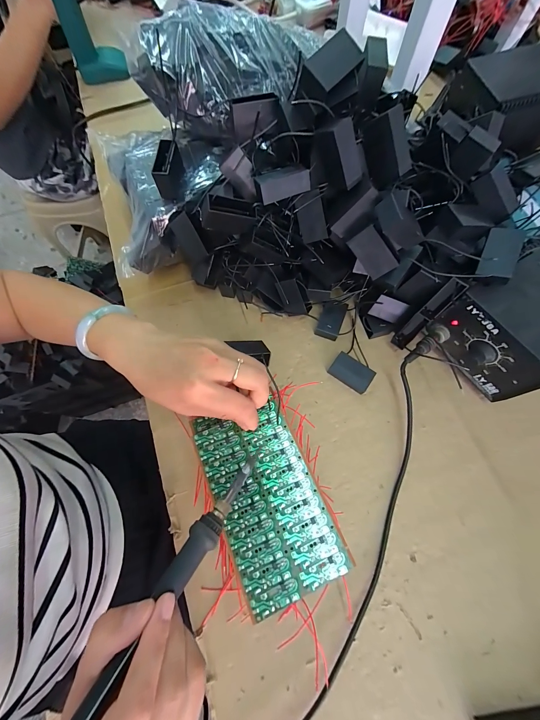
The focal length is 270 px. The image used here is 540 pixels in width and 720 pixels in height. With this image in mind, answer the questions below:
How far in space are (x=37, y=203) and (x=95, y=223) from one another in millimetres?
155

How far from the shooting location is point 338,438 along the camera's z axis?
0.316 meters

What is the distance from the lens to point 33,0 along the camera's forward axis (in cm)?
53.3

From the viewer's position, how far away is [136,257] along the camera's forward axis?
1.066 ft

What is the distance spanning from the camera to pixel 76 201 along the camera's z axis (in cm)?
84.1

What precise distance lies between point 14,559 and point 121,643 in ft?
0.373

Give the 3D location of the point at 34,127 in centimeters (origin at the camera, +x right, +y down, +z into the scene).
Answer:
(-59.4, -58.7, 69.3)

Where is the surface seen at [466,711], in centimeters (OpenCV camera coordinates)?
(17.2, 30.7, 24.0)

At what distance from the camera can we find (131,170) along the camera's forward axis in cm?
31.1

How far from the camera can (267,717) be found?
239 millimetres

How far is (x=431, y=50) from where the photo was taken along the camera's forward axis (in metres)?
0.320

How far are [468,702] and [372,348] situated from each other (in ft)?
1.107

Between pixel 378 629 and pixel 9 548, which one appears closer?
pixel 9 548

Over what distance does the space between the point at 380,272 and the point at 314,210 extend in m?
0.092

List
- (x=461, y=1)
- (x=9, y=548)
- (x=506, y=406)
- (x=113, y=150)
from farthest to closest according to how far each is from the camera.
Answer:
(x=461, y=1), (x=113, y=150), (x=506, y=406), (x=9, y=548)

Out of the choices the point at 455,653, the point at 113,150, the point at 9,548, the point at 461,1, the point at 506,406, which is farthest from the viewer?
the point at 461,1

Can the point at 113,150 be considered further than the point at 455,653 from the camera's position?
Yes

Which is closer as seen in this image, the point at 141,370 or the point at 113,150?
the point at 141,370

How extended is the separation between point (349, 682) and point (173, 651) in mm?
193

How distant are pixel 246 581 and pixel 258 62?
0.496 meters

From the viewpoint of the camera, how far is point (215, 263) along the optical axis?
12.47 inches

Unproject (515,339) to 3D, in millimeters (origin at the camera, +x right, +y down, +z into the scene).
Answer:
(230, -19, 257)

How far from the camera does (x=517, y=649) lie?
0.829 feet
